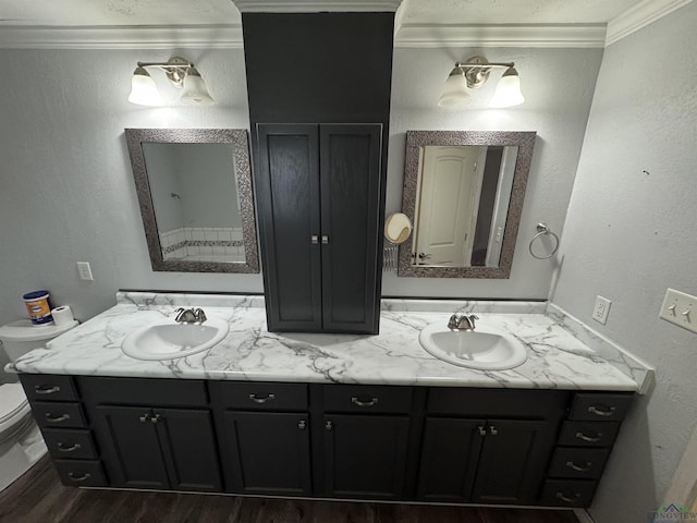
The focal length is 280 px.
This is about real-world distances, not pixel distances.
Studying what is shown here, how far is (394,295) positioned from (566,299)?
928mm

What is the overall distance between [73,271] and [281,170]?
61.6 inches

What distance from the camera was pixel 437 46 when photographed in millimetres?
1327

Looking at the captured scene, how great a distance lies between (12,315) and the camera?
1778mm

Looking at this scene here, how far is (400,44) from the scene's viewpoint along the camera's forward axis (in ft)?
4.36

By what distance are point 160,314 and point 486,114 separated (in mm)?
2121

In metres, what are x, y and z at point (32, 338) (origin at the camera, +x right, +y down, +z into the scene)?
(-1.87, 0.45, 1.62)

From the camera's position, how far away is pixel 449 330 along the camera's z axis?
1.47 metres

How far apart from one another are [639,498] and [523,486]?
1.33 ft

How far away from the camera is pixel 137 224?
1623mm

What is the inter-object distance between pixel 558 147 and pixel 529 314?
3.05 feet

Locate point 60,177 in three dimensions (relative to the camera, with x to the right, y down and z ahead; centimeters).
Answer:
(-161, -47, 153)

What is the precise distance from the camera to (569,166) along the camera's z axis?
1438mm

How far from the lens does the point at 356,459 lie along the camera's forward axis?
4.21ft

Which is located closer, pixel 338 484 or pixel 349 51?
pixel 349 51

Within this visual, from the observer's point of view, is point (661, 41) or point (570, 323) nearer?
point (661, 41)

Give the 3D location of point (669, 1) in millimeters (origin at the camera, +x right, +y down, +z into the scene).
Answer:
(1145, -927, 982)

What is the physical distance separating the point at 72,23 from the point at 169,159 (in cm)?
69

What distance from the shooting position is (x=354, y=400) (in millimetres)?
1182

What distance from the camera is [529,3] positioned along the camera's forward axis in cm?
111

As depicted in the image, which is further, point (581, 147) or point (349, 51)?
point (581, 147)
